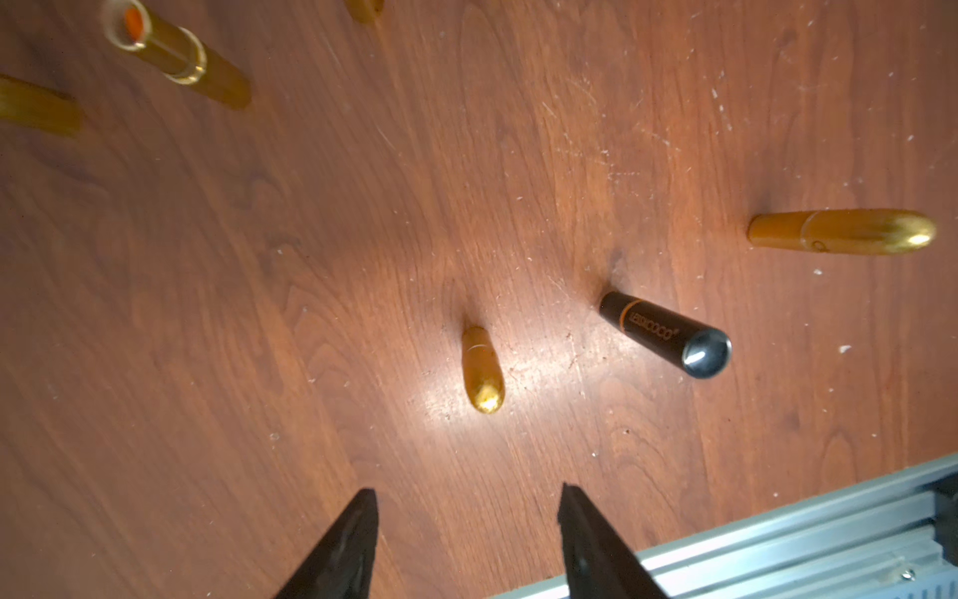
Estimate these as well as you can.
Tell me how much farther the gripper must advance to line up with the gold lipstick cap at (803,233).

About 4.1 inches.

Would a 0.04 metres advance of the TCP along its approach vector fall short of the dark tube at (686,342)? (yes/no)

yes

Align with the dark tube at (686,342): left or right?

For the dark tube at (686,342), it's right.

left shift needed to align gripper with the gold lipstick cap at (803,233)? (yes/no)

no

